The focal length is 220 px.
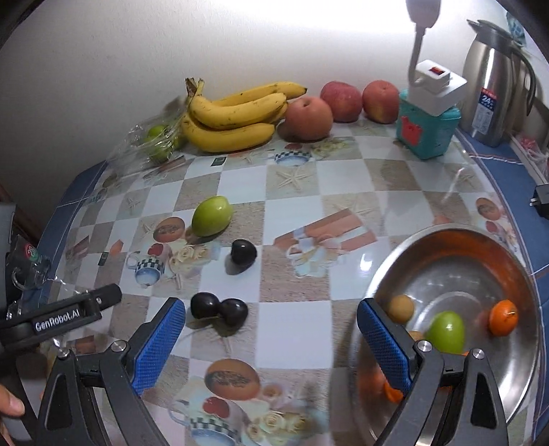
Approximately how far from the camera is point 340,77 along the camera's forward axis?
349mm

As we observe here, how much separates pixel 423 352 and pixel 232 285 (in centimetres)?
18.4

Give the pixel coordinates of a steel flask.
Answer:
(494, 85)

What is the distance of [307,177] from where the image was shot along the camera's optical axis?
10.86 inches

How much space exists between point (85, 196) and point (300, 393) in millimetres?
617

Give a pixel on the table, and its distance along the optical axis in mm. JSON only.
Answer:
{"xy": [343, 179], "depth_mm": 264}

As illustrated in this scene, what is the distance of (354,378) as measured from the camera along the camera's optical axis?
11.8 centimetres

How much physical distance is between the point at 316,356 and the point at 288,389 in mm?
38

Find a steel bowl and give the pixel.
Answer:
[515,279]

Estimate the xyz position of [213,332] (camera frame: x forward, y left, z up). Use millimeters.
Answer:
(187, 59, -104)

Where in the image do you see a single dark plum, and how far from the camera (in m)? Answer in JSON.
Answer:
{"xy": [244, 253], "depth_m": 0.208}

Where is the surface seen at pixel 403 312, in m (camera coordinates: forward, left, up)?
(0.148, -0.106, -0.071)

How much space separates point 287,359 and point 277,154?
26.4cm

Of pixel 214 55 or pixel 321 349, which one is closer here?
pixel 321 349

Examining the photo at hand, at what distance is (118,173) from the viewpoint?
1.350 feet

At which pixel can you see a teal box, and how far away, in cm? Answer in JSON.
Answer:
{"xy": [427, 131], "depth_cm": 22.8}

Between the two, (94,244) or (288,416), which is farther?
(94,244)

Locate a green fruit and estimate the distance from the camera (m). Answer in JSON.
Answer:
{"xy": [446, 331], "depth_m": 0.117}

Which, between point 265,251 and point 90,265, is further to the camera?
point 90,265

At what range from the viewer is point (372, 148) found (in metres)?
0.291

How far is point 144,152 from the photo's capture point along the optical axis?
13.68 inches

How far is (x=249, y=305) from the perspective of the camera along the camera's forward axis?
0.198 m

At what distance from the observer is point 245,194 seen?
279 mm
